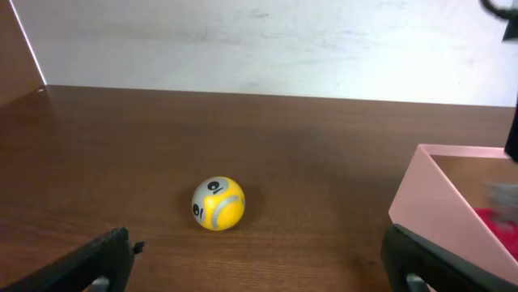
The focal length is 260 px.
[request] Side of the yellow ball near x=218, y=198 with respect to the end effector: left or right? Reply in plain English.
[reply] The side of the gripper that the yellow ball near x=218, y=198 is on is the left.
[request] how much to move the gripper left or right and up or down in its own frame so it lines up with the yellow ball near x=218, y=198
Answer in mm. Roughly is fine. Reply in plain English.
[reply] The in-plane displacement from the gripper axis to the yellow ball near x=218, y=198 amounts to 43 mm left and 97 mm down.
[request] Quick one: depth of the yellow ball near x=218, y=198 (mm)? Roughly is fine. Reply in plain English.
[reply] The distance from the camera to the yellow ball near x=218, y=198 is 274 mm.
